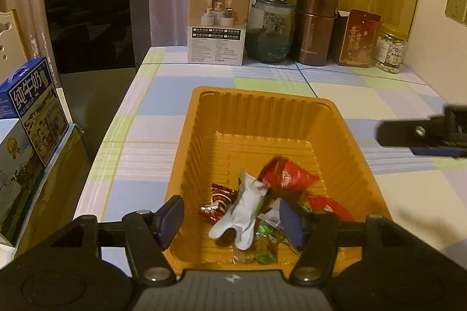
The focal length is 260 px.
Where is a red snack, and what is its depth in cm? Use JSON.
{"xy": [280, 174], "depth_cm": 27.0}
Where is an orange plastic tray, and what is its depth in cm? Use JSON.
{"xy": [232, 130], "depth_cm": 38.9}
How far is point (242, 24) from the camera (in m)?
0.538
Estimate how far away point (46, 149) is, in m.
0.649
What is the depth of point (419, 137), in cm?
13.1
